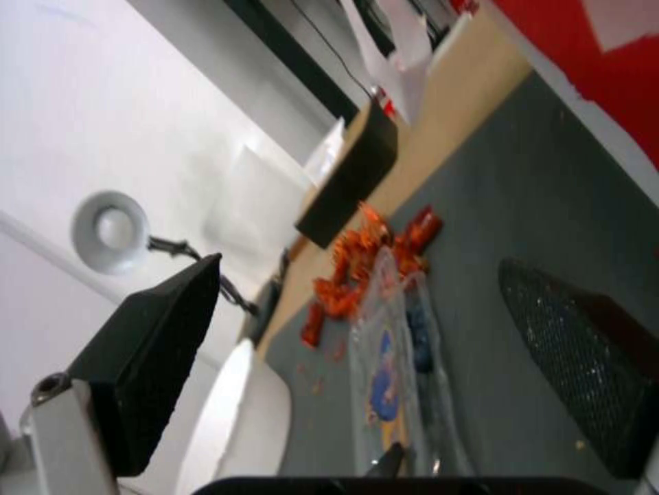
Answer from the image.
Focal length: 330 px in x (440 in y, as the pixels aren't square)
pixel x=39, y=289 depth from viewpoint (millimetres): 1108
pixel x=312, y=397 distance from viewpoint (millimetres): 480
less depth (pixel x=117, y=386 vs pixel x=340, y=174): pixel x=117, y=386
